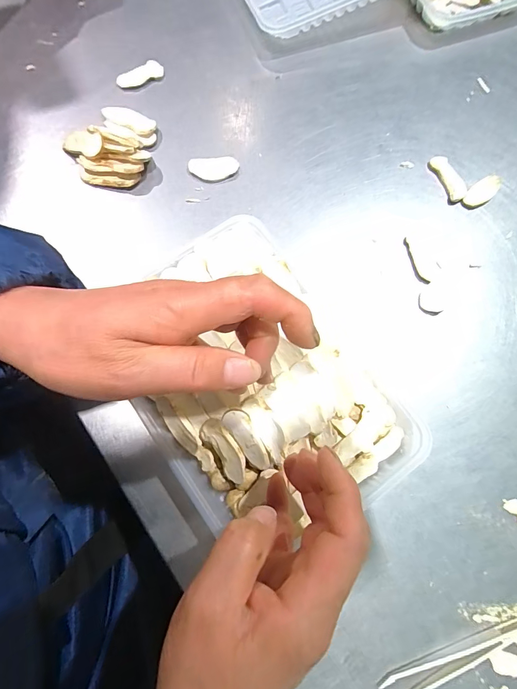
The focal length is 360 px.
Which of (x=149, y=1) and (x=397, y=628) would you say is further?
(x=149, y=1)

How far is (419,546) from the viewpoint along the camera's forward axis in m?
0.256

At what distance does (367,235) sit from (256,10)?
0.287 m

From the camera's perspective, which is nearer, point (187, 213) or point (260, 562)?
point (260, 562)

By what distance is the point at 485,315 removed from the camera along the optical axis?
302 mm

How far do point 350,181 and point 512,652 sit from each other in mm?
381

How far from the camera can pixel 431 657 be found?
235 millimetres

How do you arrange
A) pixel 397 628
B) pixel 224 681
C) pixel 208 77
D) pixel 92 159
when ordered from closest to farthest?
pixel 224 681 < pixel 397 628 < pixel 92 159 < pixel 208 77

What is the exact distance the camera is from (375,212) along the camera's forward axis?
327 millimetres

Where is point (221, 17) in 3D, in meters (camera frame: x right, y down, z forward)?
(-0.040, -0.352, 0.384)

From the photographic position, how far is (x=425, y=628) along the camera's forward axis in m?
0.242

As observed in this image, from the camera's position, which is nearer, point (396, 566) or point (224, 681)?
point (224, 681)

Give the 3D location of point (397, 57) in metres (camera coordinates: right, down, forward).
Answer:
(0.146, -0.304, 0.377)

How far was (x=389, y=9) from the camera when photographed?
0.386 metres

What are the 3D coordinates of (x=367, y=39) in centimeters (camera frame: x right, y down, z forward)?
(11.7, -32.7, 38.3)

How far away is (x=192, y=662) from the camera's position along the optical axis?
5.66 inches

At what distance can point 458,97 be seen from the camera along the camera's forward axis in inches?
14.25

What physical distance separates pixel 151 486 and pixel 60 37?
18.06 inches

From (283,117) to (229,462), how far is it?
0.322 metres

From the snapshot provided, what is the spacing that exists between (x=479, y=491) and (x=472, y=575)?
0.057m

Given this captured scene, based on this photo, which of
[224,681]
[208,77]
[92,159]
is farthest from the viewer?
[208,77]

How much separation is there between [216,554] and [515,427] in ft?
0.826

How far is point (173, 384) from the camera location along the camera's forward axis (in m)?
0.156
